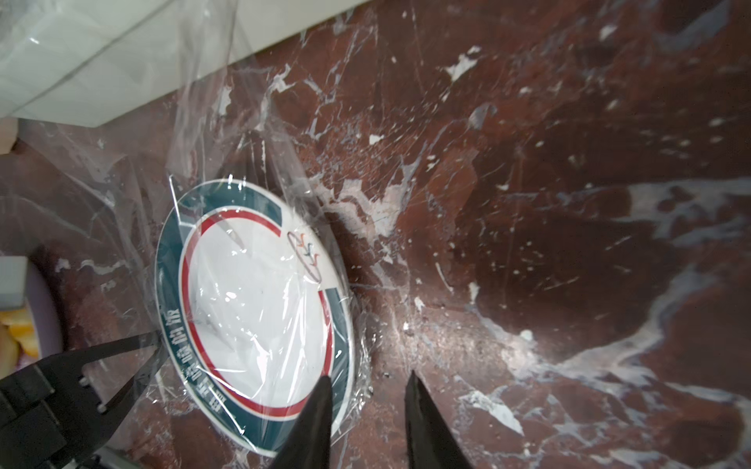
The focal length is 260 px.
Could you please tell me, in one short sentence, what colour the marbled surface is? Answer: The marbled surface is dark reddish-brown with pale streaks.
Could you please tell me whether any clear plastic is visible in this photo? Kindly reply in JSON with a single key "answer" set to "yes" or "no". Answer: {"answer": "yes"}
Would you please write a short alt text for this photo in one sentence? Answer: A round white item with a coloured rim lies in clear plastic on a marbled surface, with dark gripper parts at the edge of the view.
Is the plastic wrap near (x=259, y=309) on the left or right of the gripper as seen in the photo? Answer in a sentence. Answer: To line up with the plastic wrap near (x=259, y=309), the gripper must shift left.
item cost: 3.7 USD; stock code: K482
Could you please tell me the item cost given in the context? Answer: 3.7 USD
